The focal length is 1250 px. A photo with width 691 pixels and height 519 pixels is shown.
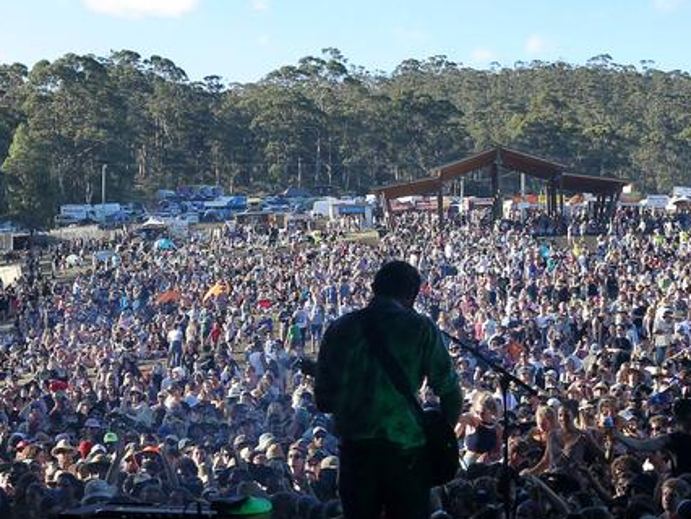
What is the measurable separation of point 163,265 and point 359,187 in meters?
35.5

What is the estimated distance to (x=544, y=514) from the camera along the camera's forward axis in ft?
17.9

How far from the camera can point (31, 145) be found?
56.1m

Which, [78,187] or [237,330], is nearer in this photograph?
[237,330]

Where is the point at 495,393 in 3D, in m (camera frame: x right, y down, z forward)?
(1.55, 1.38, 12.87)

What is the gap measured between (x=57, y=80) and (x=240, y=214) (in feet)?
63.8

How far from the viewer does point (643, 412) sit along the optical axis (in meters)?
10.8

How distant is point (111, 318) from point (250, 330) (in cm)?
634

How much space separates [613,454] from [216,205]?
48990 millimetres

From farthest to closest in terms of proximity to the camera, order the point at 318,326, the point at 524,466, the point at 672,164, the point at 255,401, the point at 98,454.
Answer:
the point at 672,164, the point at 318,326, the point at 255,401, the point at 98,454, the point at 524,466

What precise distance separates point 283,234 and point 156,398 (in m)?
27.3

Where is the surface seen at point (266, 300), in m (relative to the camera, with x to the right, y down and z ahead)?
(-1.60, 0.84, 25.38)

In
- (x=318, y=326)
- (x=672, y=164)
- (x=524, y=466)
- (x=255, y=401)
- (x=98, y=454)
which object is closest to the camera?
(x=524, y=466)

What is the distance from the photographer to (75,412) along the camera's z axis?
51.3ft

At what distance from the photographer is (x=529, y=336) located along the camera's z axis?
1912cm

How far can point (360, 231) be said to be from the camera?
45.0 m

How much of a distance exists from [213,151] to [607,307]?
52907mm

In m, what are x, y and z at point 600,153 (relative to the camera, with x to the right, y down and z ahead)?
(12.84, -5.33, 63.59)

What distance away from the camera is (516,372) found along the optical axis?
1493 cm

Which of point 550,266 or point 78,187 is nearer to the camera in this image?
point 550,266

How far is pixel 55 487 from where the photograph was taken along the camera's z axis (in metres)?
7.37

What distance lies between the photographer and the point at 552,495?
5.34m

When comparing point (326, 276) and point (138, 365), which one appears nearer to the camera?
point (138, 365)
